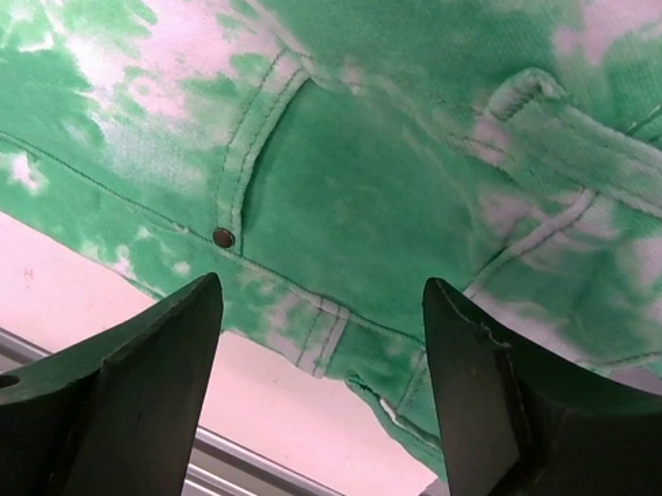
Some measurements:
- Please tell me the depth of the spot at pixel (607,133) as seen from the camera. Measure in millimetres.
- 80 millimetres
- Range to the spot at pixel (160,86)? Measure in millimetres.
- 145 millimetres
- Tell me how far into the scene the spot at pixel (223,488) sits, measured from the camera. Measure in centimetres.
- 31.8 centimetres
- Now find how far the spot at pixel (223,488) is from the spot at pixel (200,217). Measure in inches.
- 8.4 inches
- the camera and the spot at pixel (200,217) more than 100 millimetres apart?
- yep
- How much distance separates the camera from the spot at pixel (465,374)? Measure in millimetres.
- 101 millimetres
